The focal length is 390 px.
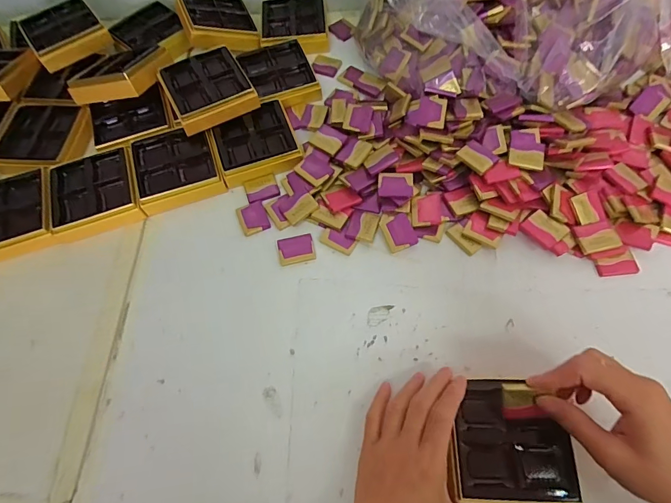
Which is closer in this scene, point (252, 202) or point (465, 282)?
point (465, 282)

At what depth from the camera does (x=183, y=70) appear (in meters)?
0.51

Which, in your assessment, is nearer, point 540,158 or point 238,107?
point 540,158

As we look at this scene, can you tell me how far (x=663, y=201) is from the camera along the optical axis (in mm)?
433

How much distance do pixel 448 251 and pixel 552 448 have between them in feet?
0.68

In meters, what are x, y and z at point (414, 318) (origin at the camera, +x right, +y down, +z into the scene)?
(0.082, 0.069, 0.405)

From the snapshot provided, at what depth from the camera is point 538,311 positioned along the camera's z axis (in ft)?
1.31

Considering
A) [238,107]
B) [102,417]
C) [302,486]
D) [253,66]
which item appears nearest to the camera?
[302,486]

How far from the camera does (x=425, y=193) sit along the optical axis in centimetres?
46.5

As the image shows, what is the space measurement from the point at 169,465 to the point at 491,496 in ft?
0.92

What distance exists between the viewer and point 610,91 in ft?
1.67

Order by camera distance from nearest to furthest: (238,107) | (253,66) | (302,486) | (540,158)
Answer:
(302,486), (540,158), (238,107), (253,66)

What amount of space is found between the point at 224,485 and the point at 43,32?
64.1 cm

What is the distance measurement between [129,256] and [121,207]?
0.193ft

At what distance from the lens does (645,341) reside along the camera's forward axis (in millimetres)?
383

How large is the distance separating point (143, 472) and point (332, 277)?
254 mm

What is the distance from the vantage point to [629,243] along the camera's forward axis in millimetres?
425

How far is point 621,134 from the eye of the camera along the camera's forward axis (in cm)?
46.8

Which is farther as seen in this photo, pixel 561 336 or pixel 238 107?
pixel 238 107

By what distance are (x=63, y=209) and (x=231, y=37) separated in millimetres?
330

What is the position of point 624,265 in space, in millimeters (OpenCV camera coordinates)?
(305, 15, 416)

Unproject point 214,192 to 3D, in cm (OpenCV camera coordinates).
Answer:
(-14.8, -7.3, 48.5)

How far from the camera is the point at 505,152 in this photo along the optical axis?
44.8cm
